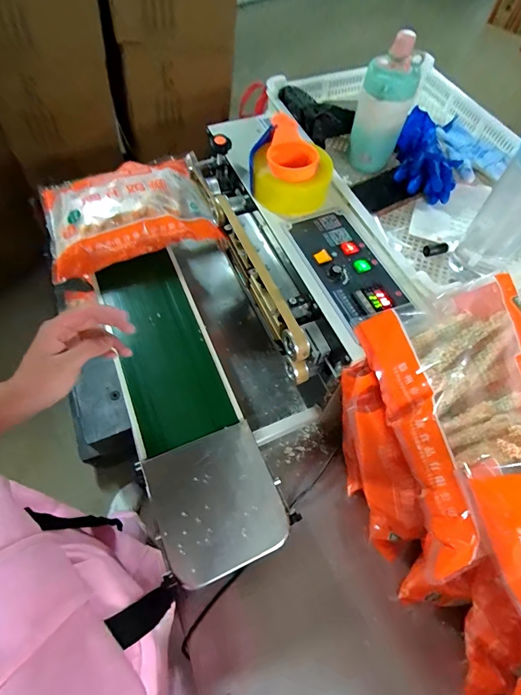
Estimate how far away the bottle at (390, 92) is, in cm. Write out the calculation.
Opposite edges: (408, 29), (365, 174)
True size ≈ 25.4 cm
Size in pixels = √((408 − 365)² + (174 − 29)²) = 151 px
Focal length ≈ 370 px
Distance = focal length × true size / size in pixels = 370 × 25.4 / 151 = 62.2 cm
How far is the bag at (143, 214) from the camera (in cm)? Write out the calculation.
Opposite edges: (52, 280), (222, 231)
True size ≈ 30.7 cm
Size in pixels = √((222 − 52)² + (280 − 231)²) = 177 px
Distance = focal length × true size / size in pixels = 370 × 30.7 / 177 = 64.2 cm
